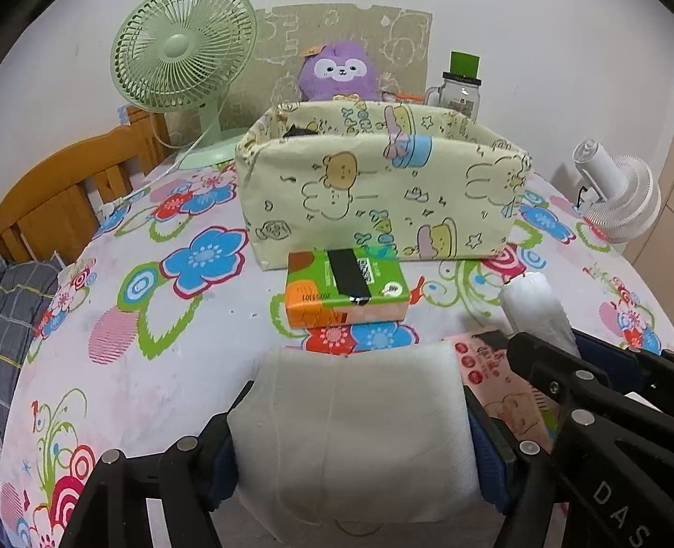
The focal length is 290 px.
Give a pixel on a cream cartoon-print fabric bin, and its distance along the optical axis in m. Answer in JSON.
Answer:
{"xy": [381, 197], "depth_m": 0.175}

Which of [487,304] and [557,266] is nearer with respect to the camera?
[487,304]

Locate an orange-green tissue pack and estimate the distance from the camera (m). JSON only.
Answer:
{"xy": [346, 286], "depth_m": 0.166}

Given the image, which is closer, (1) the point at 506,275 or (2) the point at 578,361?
(2) the point at 578,361

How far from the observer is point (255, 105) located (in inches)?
20.41

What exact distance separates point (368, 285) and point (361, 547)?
0.139 m

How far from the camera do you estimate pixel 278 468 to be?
0.069 m

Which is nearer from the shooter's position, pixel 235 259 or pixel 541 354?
pixel 541 354

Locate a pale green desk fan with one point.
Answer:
(183,64)

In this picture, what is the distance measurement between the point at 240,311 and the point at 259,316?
0.015m

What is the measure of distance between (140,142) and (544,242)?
2.376 ft

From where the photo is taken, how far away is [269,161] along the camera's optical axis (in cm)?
15.1

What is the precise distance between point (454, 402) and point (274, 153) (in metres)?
0.146

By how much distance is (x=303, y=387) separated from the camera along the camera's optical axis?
98 millimetres

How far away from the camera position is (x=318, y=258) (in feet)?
0.614

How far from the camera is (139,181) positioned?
0.565 metres

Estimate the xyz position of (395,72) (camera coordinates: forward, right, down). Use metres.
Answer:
(0.493, 0.112, -0.426)

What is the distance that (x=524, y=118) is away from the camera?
0.543 metres

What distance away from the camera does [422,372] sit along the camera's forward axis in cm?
9.7

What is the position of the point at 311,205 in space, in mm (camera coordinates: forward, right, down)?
(173, -16, -42)
